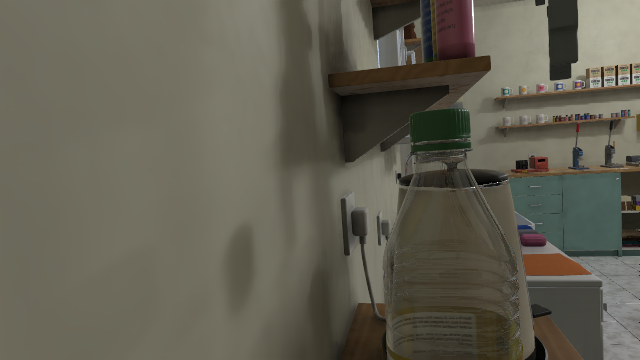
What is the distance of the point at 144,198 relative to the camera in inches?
6.14

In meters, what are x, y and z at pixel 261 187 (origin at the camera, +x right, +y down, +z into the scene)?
(-0.040, 0.005, 0.277)

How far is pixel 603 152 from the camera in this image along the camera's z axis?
171.69 inches

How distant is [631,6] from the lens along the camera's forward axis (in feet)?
13.722

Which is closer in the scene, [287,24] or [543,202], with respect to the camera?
[287,24]

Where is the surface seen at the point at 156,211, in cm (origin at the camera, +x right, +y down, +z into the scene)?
(-6.6, 1.3, 16.3)

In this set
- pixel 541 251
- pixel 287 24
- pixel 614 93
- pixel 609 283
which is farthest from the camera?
pixel 614 93

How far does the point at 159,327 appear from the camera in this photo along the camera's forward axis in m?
0.161

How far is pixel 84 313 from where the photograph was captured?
12.5cm

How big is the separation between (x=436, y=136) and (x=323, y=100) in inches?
10.92

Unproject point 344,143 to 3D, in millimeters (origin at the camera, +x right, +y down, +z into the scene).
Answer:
(38, -56, 614)

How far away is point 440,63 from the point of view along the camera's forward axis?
48.7cm

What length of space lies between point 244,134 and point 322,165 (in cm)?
22.2

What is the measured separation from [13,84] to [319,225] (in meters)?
0.350

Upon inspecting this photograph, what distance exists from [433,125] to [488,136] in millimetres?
4775

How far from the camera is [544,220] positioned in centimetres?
399.5

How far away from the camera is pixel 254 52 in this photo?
0.278 metres

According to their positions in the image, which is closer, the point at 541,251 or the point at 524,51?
the point at 541,251

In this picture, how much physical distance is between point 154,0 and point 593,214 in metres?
4.635

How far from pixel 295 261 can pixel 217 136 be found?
162 millimetres

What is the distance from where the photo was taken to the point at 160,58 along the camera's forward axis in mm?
171

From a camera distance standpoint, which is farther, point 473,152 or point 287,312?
point 473,152

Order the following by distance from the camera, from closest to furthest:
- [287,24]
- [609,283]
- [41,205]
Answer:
[41,205], [287,24], [609,283]
